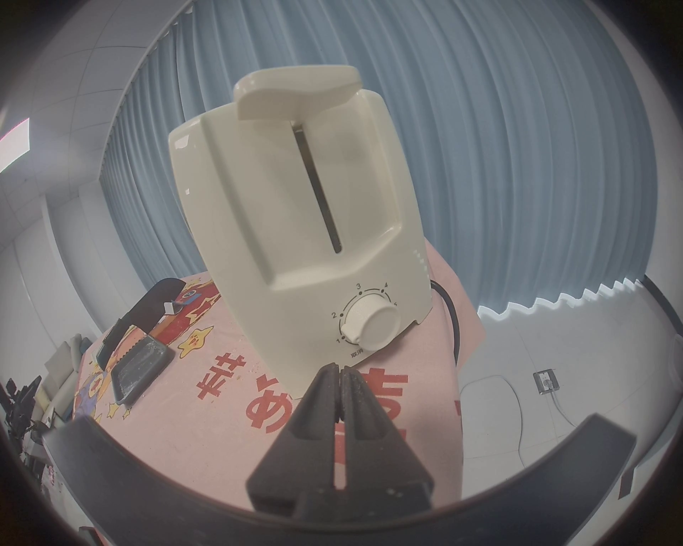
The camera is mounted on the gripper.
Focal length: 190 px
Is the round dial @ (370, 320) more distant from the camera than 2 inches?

yes

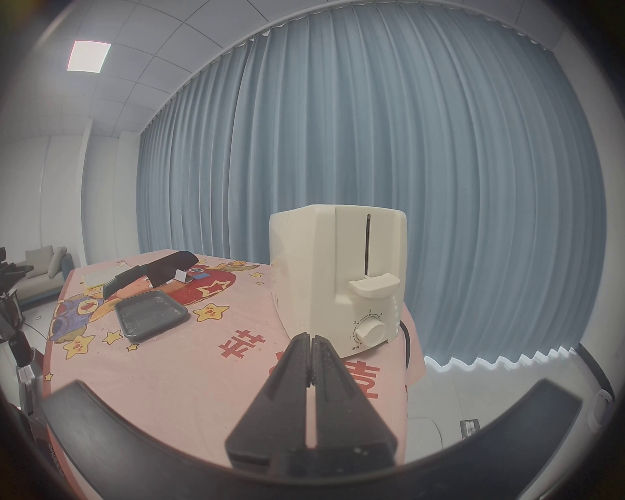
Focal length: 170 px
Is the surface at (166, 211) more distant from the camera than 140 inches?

no

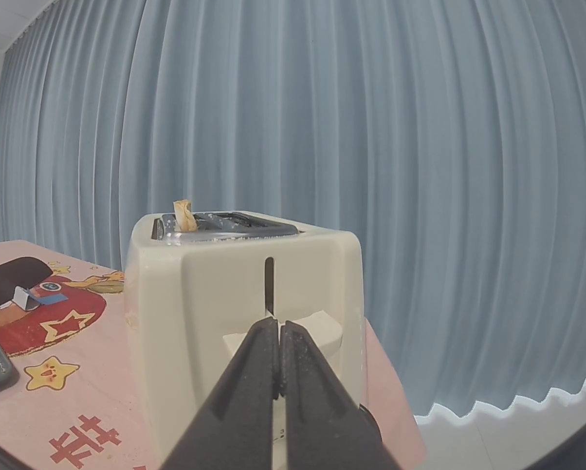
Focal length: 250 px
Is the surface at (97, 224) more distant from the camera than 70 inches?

no

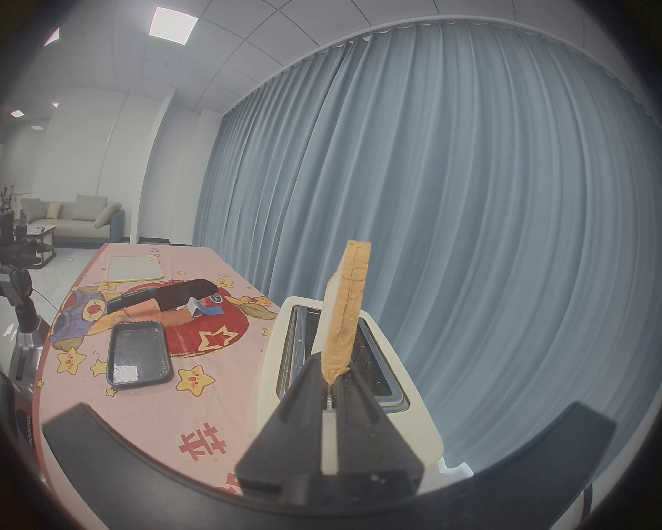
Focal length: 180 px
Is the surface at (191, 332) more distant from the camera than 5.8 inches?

yes

